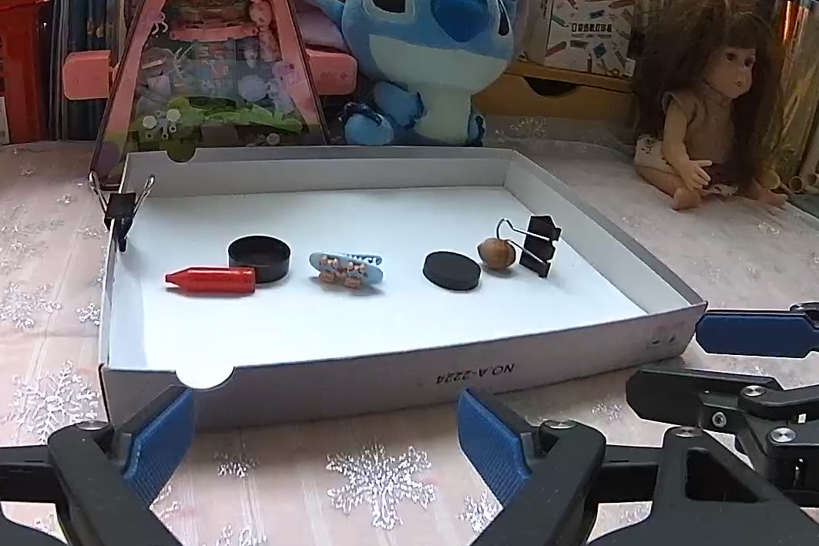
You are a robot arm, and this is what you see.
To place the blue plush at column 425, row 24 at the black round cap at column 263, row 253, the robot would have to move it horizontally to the left in the image.
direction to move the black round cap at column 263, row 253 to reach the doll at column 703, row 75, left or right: right
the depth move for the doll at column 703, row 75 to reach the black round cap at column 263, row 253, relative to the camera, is closer
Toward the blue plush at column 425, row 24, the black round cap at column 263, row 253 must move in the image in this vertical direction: up.
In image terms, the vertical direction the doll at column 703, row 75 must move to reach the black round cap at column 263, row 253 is down.
